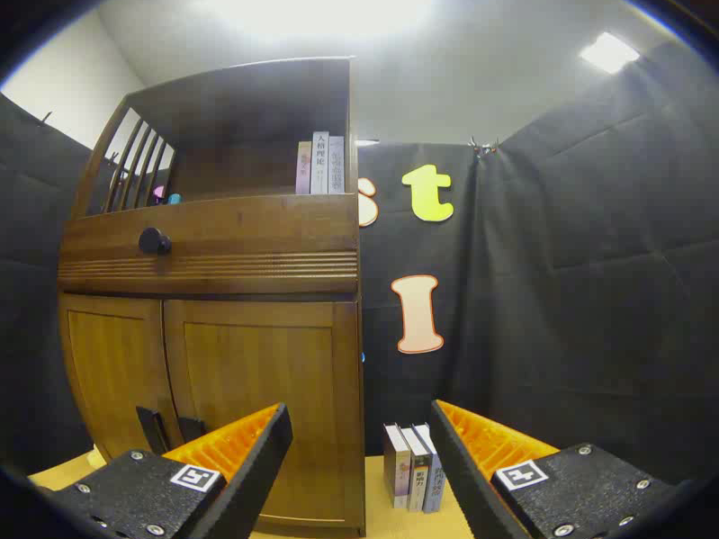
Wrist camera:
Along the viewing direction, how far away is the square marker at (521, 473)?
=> About 5.6cm.
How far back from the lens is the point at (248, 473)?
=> About 7.3cm.
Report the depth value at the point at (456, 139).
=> About 111.9cm.
